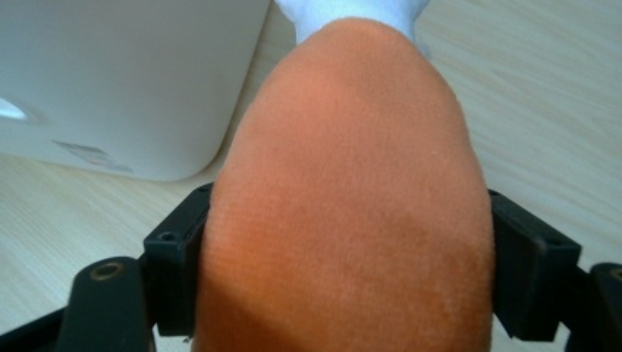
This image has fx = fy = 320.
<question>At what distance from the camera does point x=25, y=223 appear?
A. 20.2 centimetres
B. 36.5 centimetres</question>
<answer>A</answer>
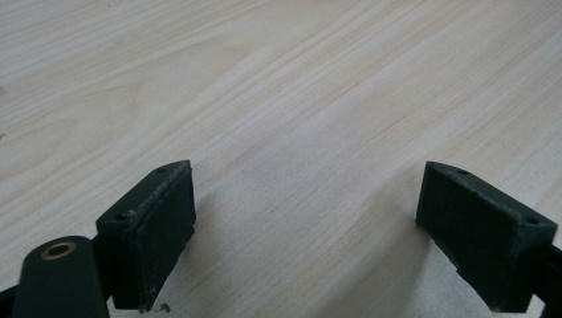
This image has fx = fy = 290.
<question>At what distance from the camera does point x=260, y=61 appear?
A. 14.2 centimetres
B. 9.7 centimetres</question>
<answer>A</answer>
